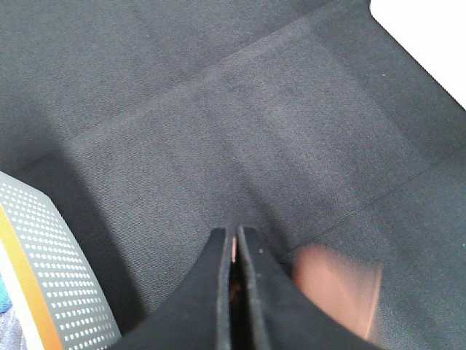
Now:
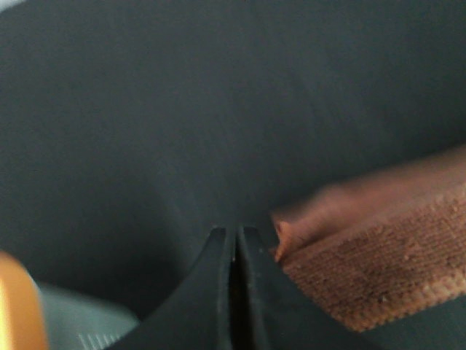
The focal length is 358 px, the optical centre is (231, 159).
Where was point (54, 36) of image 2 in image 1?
out of view
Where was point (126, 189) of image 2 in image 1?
[36, 146]
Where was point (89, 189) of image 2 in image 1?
[10, 151]
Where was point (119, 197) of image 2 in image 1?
[32, 152]
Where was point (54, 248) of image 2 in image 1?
out of view
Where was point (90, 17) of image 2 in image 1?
out of view
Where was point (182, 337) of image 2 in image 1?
on the gripper
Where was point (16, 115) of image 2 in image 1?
out of view
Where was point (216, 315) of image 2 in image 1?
on the gripper
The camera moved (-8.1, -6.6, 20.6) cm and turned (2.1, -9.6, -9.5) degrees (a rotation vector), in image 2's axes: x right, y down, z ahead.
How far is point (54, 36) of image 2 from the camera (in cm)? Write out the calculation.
Match in image 1: out of view, so can't triangulate
Estimated depth ≈ 46.1 cm
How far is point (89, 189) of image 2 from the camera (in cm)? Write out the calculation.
Match in image 1: (10, 151)
Lens distortion: small
Without the rotation = (10, 151) rotated by (-2.1, 9.6, 9.5) degrees = (89, 136)
Shift in y = 136 - 189 = -53 px
Pixels from centre = 136 - 159 = -23 px
Depth = (focal length * move down - pixels from centre * move ahead) / shift = (358 * (-6.6) - (-23) * 20.6) / (-53) = (-2362.8 - (-473.8)) / (-53) = -1889 / (-53) = 35.6 cm
